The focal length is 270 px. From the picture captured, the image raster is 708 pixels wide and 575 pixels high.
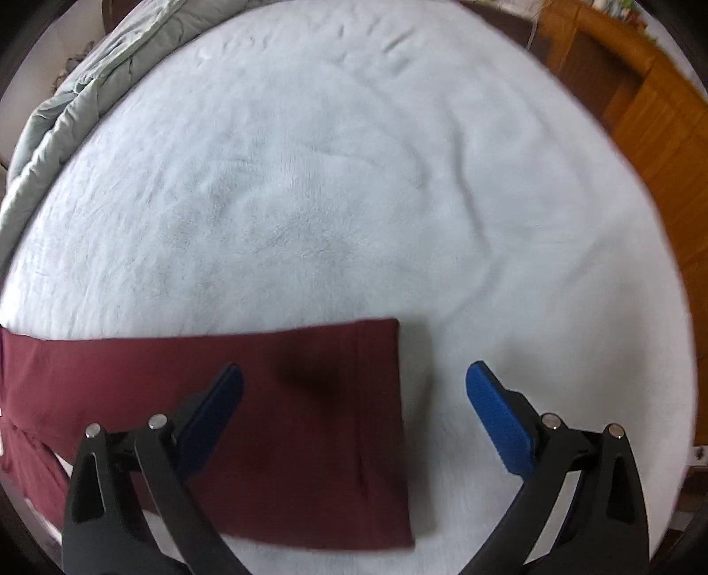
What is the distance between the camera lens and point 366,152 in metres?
0.18

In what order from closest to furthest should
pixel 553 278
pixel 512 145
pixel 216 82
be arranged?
pixel 553 278, pixel 512 145, pixel 216 82

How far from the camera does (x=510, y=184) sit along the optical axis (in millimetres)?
162

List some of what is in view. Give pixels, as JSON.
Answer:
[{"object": "grey duvet", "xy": [67, 106]}]

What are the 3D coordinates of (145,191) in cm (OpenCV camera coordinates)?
(-21.0, -10.2, 19.8)

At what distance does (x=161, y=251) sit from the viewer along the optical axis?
0.571 ft

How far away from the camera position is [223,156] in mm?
195

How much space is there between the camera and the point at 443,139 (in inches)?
6.97

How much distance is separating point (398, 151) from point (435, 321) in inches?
4.94

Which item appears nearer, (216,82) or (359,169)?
(359,169)

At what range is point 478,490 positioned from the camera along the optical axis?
0.11 meters

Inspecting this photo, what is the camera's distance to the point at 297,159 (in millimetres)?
184

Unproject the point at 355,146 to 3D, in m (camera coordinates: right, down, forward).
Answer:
(0.001, -0.111, 0.184)

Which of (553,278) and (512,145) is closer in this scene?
(553,278)

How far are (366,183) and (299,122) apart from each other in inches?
3.74

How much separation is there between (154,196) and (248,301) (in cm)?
16.4

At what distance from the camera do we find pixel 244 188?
0.18 m

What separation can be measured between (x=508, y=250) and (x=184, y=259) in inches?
8.75
